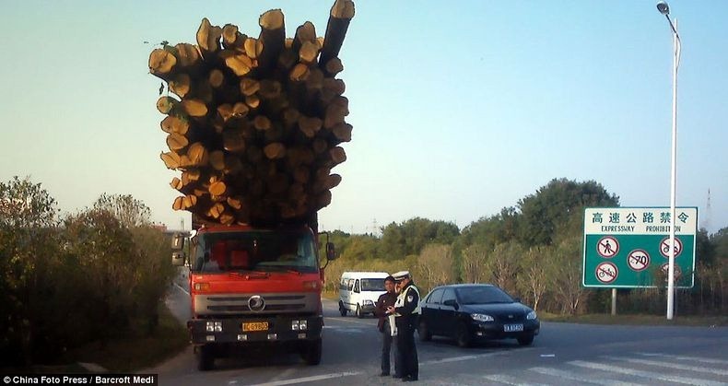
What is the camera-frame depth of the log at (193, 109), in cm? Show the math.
Edge pixels: (184, 108), (207, 108)
Physical span across the view ≈ 36.2 cm
Apparent span = 207 − 184 = 23 px
Focal length ≈ 850 px
Distance from the camera = focal length × physical span ÷ apparent span = 850 × 36.2 ÷ 23 = 1337.8 cm
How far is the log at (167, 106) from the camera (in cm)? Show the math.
Edge pixels: (156, 103), (179, 103)
Physical span across the view ≈ 36.6 cm
Apparent span = 179 − 156 = 23 px
Distance from the camera = focal length × physical span ÷ apparent span = 850 × 36.6 ÷ 23 = 1352.6 cm
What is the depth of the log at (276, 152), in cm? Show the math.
Edge pixels: (263, 150), (285, 150)
Physical span across the view ≈ 35.5 cm
Apparent span = 285 − 263 = 22 px
Distance from the camera = focal length × physical span ÷ apparent span = 850 × 35.5 ÷ 22 = 1371.6 cm
